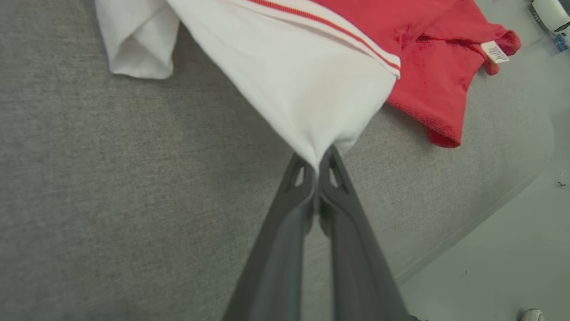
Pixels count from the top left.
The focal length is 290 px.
Which one's nearer, the surface at x=11, y=211 or the surface at x=485, y=134?
(A) the surface at x=485, y=134
(B) the surface at x=11, y=211
(B) the surface at x=11, y=211
Which one's nearer, the surface at x=549, y=130 or the surface at x=418, y=285?
(A) the surface at x=418, y=285
(B) the surface at x=549, y=130
(B) the surface at x=549, y=130
Depth check: is the surface at x=465, y=85 in front of the surface at x=80, y=206 from the camera's point of view?
(A) No
(B) Yes
(A) No
